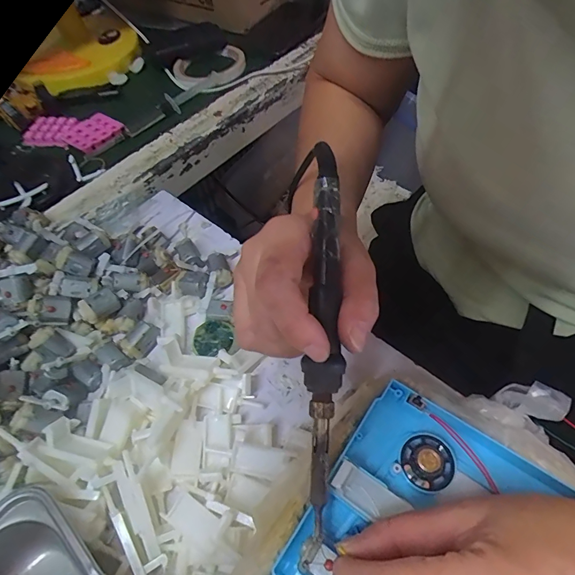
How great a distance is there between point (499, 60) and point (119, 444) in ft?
1.009

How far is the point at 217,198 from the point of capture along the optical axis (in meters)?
0.817

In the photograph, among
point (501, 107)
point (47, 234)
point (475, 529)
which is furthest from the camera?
point (47, 234)

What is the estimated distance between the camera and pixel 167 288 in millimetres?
330

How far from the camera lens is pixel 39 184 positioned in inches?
15.19

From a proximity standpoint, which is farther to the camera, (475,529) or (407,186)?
(407,186)

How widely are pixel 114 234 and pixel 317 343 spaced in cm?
26.7

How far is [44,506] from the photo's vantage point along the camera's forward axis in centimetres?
21.2

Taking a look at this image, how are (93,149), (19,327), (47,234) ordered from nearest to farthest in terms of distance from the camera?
(19,327)
(47,234)
(93,149)

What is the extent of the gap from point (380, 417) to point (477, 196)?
151 millimetres

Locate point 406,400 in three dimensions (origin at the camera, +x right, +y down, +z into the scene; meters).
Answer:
(0.070, 0.066, 0.228)

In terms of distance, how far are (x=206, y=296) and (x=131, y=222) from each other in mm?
127

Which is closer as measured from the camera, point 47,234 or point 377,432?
point 377,432

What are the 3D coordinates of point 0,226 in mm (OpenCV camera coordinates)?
(-262, -56, 354)

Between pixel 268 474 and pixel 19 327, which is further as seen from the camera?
pixel 19 327

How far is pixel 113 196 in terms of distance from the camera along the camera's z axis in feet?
1.262

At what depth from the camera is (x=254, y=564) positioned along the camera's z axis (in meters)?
0.196

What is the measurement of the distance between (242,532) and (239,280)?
0.144 m

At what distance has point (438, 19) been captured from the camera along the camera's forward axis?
0.738 ft

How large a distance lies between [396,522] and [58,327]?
268 millimetres

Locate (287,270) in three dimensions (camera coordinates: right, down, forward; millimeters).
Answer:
(0, -8, 184)

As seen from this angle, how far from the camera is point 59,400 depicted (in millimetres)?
262

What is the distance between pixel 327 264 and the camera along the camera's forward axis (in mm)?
206
